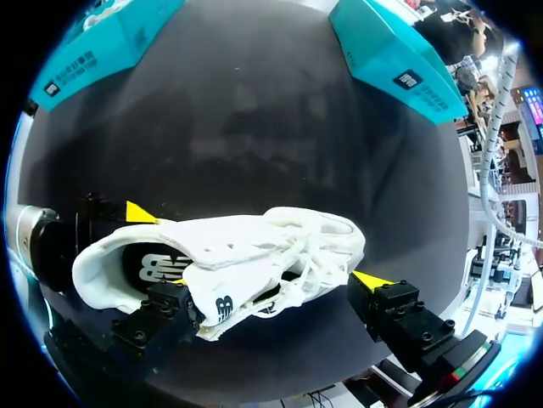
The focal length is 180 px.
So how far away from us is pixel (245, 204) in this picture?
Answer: It's 8 in away.
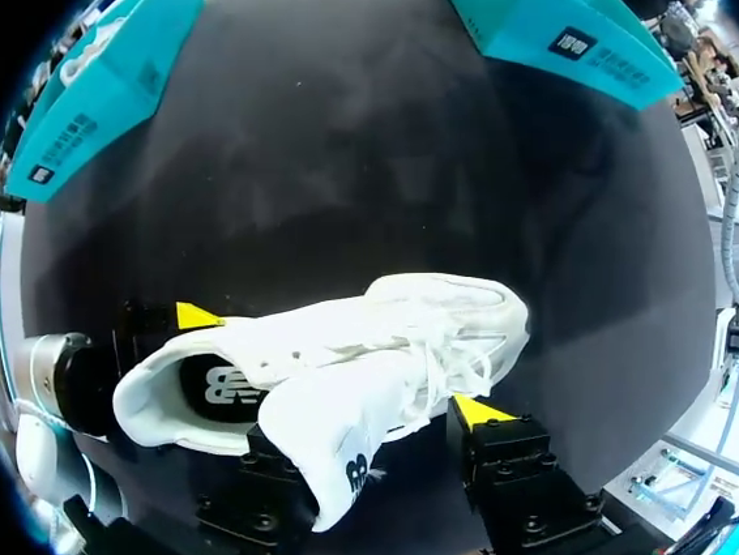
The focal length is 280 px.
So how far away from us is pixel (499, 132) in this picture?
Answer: It's 9 in away.
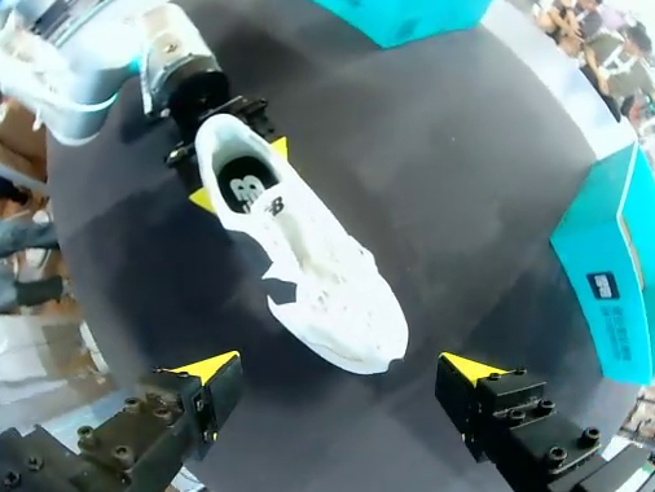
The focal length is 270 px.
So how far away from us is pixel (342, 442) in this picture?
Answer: It's 11 in away.
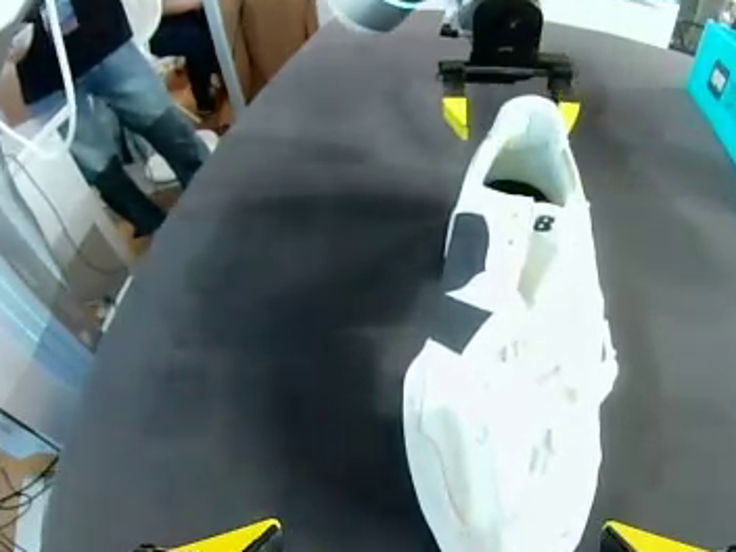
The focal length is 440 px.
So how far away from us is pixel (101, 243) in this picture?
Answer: It's 46 in away.
